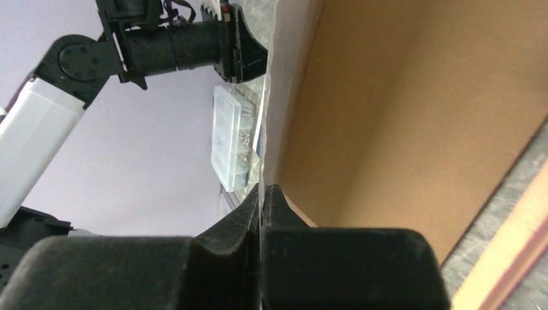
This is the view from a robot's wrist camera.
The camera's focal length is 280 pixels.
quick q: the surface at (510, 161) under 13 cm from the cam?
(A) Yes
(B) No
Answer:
(B) No
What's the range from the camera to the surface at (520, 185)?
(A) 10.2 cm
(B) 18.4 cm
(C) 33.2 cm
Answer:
(B) 18.4 cm
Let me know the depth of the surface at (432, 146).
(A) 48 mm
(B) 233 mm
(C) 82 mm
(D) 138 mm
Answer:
(B) 233 mm
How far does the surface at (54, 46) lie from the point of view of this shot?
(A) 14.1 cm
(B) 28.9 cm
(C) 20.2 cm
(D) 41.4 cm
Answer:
(B) 28.9 cm
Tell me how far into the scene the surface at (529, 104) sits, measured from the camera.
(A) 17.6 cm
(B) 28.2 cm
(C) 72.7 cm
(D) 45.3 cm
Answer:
(A) 17.6 cm
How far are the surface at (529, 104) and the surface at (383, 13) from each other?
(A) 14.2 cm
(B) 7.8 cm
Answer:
(A) 14.2 cm
